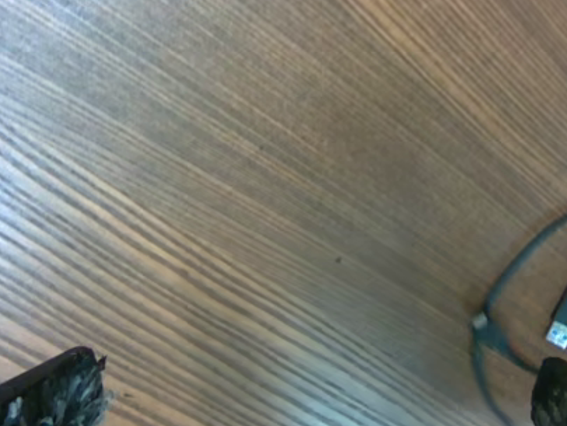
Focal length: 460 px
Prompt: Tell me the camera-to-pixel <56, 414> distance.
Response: 84 mm

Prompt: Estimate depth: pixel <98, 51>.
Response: 185 mm

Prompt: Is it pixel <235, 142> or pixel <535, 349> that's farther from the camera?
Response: pixel <535, 349>

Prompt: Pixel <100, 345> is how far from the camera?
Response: 227 mm

